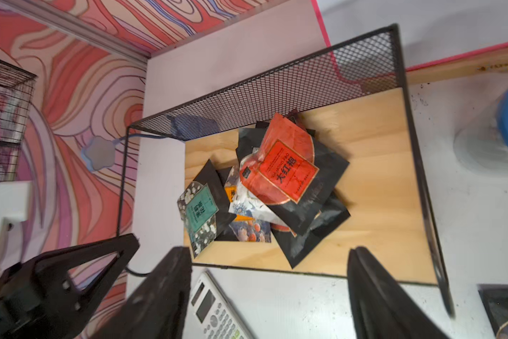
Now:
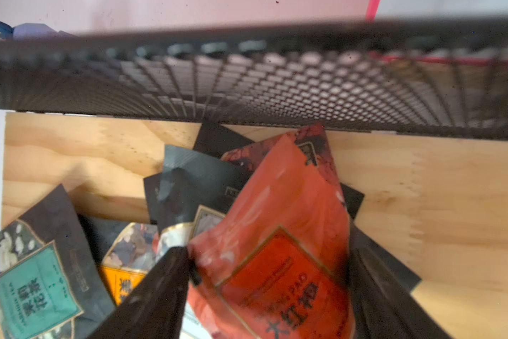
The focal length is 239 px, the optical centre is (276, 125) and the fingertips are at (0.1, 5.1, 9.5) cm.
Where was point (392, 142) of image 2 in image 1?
[325, 109]
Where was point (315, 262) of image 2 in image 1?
[291, 149]
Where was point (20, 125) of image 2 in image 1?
[191, 145]
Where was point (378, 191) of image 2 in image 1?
[323, 129]
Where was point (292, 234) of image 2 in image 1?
[282, 140]
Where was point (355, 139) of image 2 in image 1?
[311, 112]
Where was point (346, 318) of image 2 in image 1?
[309, 171]
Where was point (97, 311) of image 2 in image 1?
[223, 207]
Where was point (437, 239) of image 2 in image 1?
[348, 141]
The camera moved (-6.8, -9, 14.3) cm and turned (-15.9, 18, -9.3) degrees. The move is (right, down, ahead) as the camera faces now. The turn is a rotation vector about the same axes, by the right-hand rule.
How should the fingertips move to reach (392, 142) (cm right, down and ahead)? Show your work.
Same point in image 1: (325, 109)
Lens distortion: small
Without the rotation = (325, 109) rotated by (15.9, -18, 9.3) degrees = (257, 42)
Parallax in x = 257 - 392 = -135 px
Pixels from centre = 257 - 276 = -19 px
Depth = (focal length * move right - pixels from centre * move ahead) / parallax = (239 * (-6.8) - (-19) * 14.3) / (-135) = (-1625.2 - (-271.7)) / (-135) = -1353.5 / (-135) = 10.0 cm
Right of the camera = (x - centre x) * depth / focal length = (392 - 276) * 10.0 / 239 = 4.9 cm
Down from the camera = (y - centre y) * depth / focal length = (142 - 125) * 10.0 / 239 = 0.7 cm
From the fingertips = (right, down, depth) - fingertips = (4.9, 0.7, 10.0) - (0.1, 5.1, 9.5) = (4.8, -4.4, 0.5) cm
Between the fingers? no
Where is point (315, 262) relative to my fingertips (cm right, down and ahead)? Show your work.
Same point in image 1: (291, 149)
Lens distortion: small
Without the rotation = (291, 149) rotated by (15.9, -18, 9.3) degrees = (215, 77)
Parallax in y = 77 - 262 = -185 px
Pixels from centre = 77 - 125 = -48 px
Depth = (focal length * move down - pixels from centre * move ahead) / parallax = (239 * (-9) - (-48) * 14.3) / (-185) = (-2151 - (-686.4)) / (-185) = -1464.6 / (-185) = 7.9 cm
Right of the camera ~ 1.3 cm
Down from the camera ~ 4.2 cm
From the fingertips = (right, down, depth) - fingertips = (1.3, 4.2, 7.9) - (0.1, 5.1, 9.5) = (1.2, -0.9, -1.6) cm
Between the fingers? maybe
